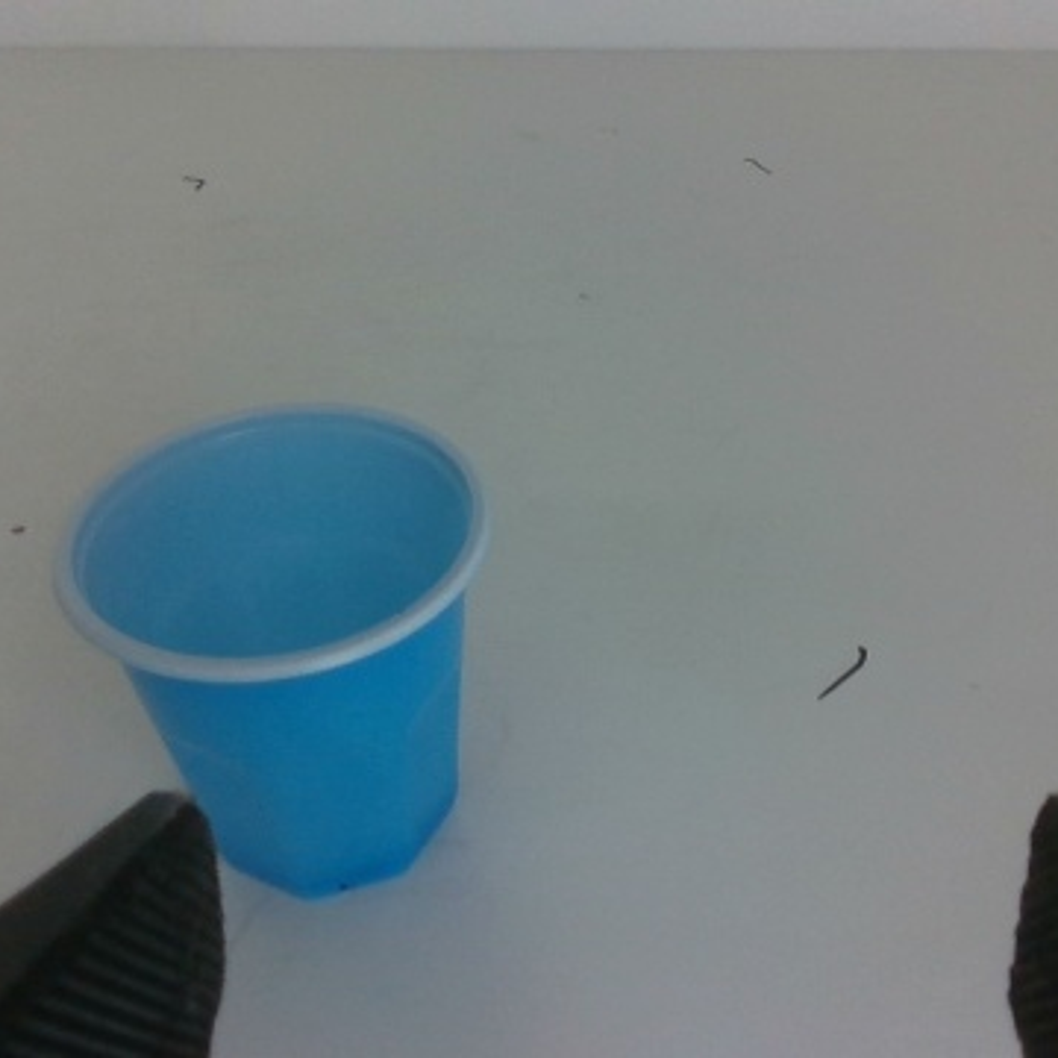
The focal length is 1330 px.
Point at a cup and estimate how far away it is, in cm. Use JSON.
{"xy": [271, 553], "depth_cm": 26.6}
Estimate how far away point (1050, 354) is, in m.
0.41
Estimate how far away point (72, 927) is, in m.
0.09
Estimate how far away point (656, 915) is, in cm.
26.0
